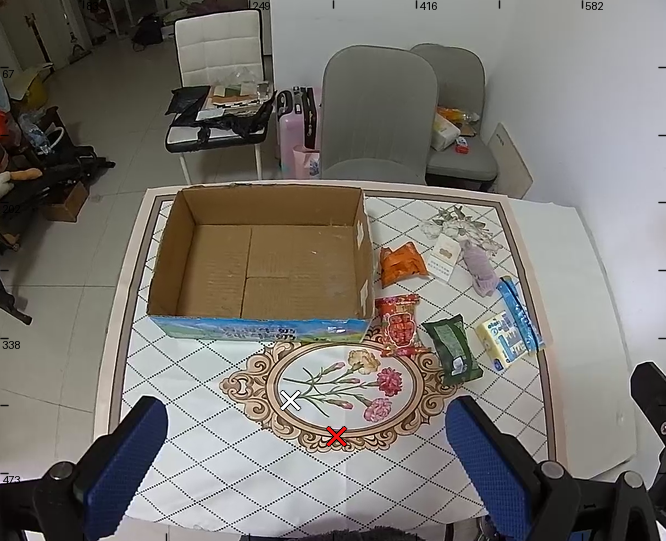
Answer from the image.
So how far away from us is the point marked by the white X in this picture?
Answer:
504 millimeters
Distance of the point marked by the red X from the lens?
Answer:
481 millimeters
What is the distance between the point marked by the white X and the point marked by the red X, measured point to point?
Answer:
94 millimeters
